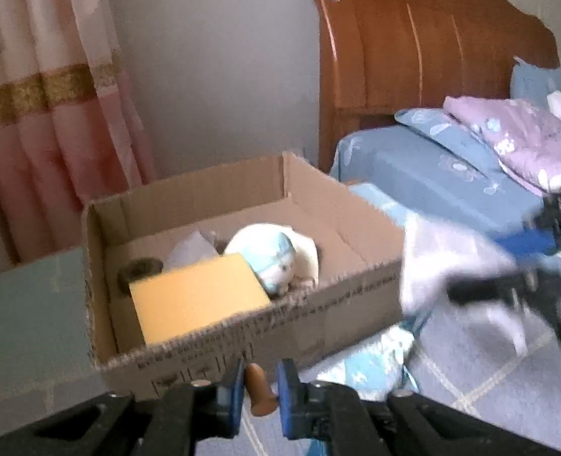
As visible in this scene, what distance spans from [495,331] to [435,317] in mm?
63

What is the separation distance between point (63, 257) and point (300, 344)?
0.334 meters

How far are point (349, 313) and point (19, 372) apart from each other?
0.304m

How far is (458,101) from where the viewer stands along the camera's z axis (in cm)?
104.7

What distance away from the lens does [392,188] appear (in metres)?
1.002

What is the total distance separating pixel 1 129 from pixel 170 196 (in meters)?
0.416

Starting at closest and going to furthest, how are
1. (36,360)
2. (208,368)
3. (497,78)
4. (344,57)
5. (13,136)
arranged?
(208,368) < (36,360) < (13,136) < (344,57) < (497,78)

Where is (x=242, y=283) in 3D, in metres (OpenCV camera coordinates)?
(-0.031, 0.045, 0.303)

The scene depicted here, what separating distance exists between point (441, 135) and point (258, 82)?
61.5cm

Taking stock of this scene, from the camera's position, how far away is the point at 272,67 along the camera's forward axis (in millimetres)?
1198

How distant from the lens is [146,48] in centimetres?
98.2

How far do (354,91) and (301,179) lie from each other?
31.89 inches

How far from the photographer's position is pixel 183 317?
0.271 metres

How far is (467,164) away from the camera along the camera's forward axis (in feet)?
3.274

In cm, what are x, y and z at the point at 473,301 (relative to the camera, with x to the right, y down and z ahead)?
(11.0, 3.8, 18.9)

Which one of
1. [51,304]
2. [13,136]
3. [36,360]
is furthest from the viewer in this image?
[13,136]

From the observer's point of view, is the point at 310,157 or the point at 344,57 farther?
the point at 310,157

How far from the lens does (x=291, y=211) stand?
481mm

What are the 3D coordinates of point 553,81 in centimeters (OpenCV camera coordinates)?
(136.9, -79.1, 141.1)

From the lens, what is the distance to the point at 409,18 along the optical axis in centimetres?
117.7

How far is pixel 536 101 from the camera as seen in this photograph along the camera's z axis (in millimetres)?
1388

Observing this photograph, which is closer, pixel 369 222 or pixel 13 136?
pixel 369 222
